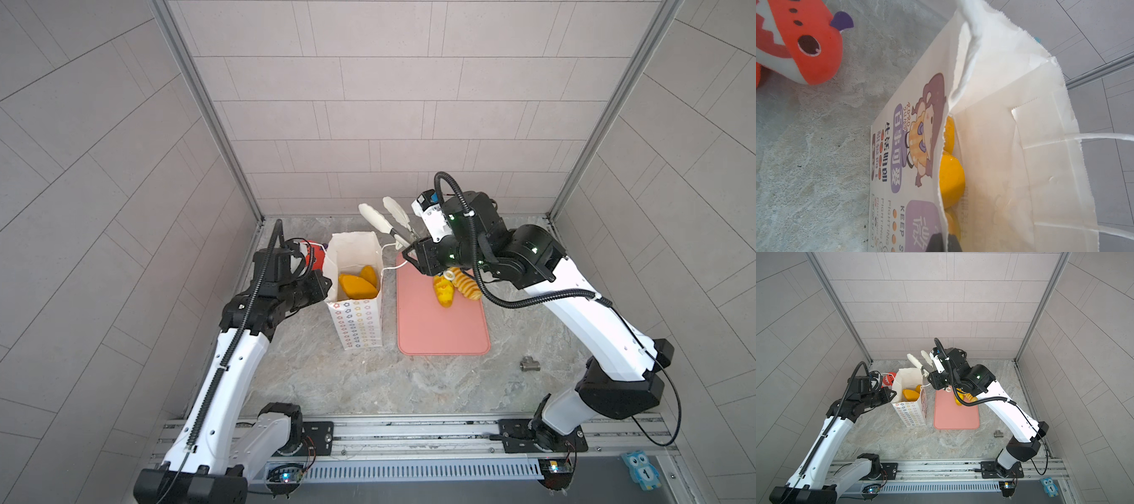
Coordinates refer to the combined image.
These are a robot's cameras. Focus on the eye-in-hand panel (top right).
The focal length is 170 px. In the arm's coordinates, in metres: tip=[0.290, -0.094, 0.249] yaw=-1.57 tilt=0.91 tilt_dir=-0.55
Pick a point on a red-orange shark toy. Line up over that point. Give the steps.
Red-orange shark toy: at (771, 34)
Spot straight below the gripper: (915, 227)
Error right in the picture ≈ -0.132 m
Error up in the picture ≈ 0.185 m
Picture right, in the arm's axes = (cos(yaw), sin(yaw)) = (cos(-1.57), sin(-1.57)) = (0.001, -1.000)
Picture up, in the arm's axes = (-sin(yaw), cos(yaw)) = (1.000, 0.001)
Move = error right * picture right + error up * picture up = -0.132 * (0.001, -1.000) + 0.185 * (1.000, 0.001) = (0.185, 0.132) m
Target = tip + move = (0.290, -0.094) + (0.185, 0.132) = (0.475, 0.038) m
Distance to move = sqrt(0.185^2 + 0.132^2) = 0.227 m
Lined up to begin with (within 0.02 m)? 0.227 >= 0.02, so no
